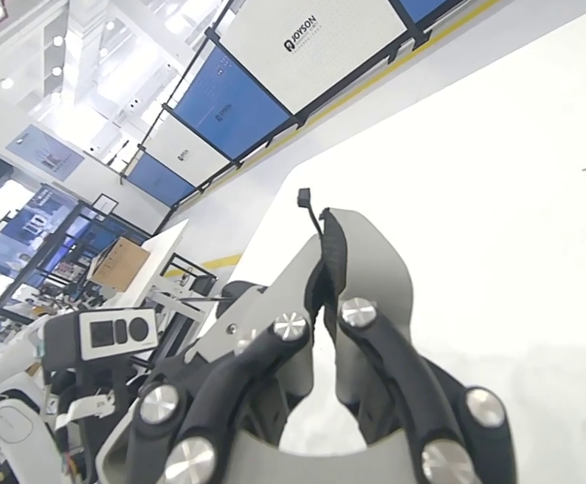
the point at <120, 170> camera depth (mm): 4841
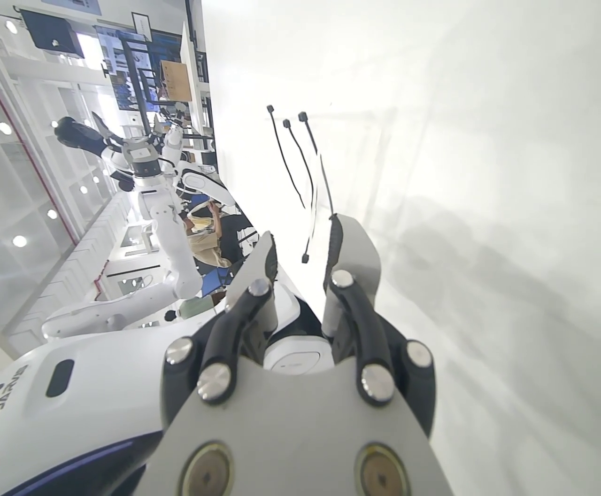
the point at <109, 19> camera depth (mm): 3250
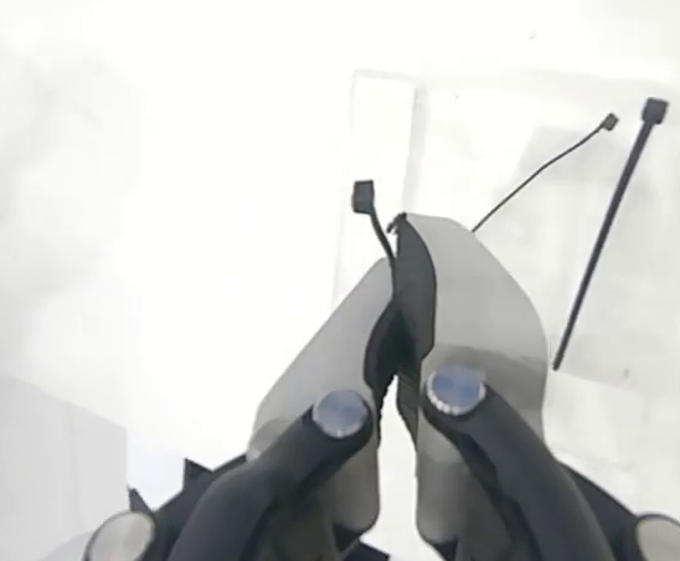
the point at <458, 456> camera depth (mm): 78
